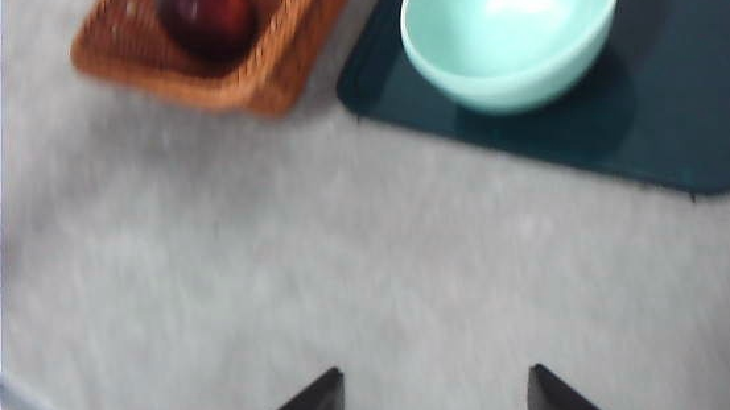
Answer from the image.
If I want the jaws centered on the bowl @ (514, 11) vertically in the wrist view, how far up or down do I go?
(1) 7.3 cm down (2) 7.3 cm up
2

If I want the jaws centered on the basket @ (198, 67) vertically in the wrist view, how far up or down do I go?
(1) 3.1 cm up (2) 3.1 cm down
1

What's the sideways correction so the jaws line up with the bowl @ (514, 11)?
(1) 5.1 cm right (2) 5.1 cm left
1

